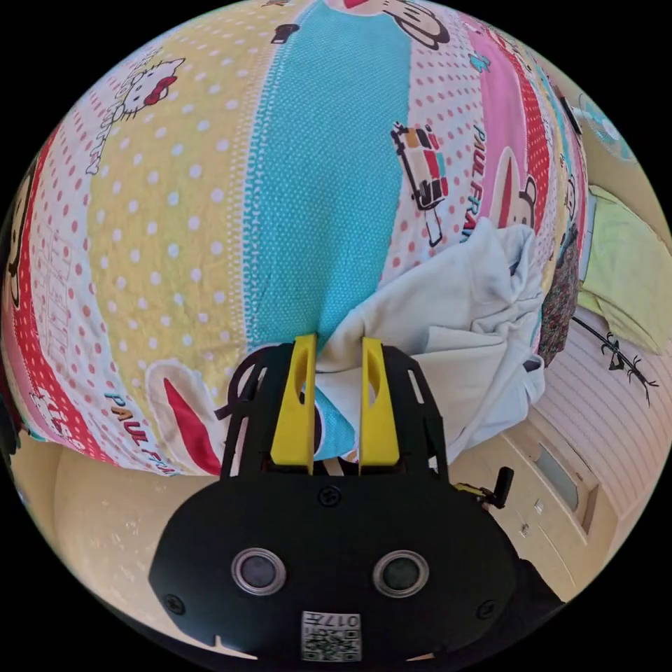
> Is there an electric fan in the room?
Yes, there is a fan in the background at the upper right.
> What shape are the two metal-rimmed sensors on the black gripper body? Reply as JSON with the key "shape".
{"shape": "round"}
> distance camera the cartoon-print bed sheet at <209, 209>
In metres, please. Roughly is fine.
0.06 meters.
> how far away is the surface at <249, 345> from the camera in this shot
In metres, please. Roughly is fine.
0.10 meters.
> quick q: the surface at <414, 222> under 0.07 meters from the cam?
No.
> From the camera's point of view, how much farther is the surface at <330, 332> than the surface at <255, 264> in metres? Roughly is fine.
0.04 meters.
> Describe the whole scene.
A black gripper with yellow jaws is held over a bed covered in colorful striped fabric with polka dots and cartoon characters. A crumpled pale piece of cloth lies on the bed next to the jaws. Pale furniture and a yellow-green cloth can be seen in the room to the right.
